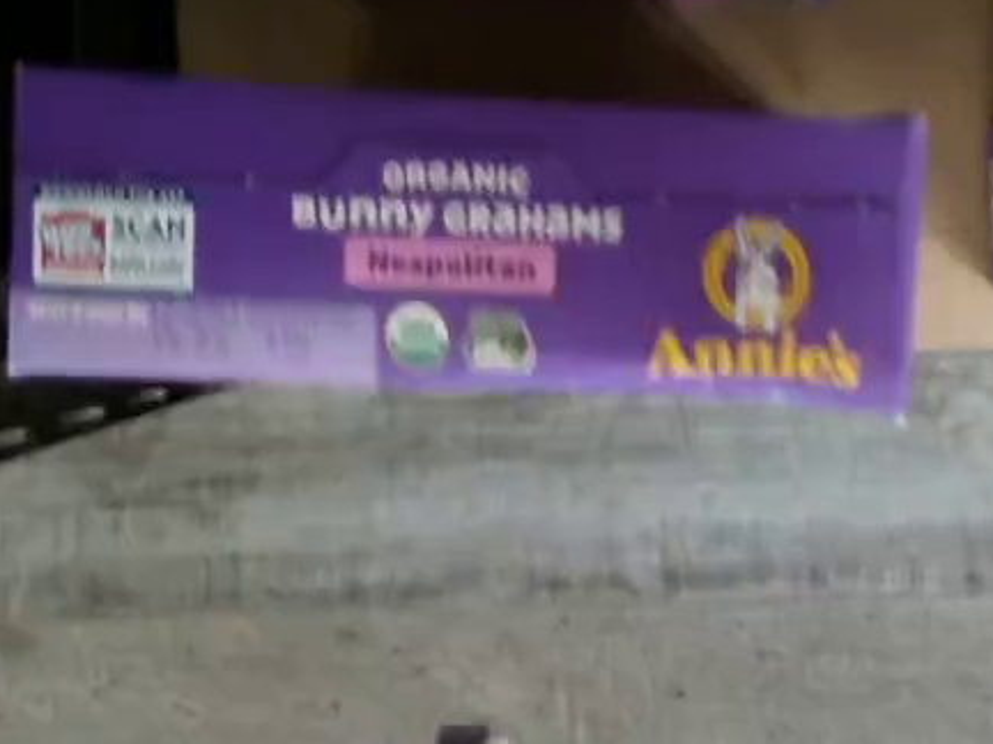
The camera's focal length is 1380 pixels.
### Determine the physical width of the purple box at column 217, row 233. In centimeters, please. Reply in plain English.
It's about 4.4cm across.

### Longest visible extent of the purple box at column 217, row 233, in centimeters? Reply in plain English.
That's around 13.5cm.

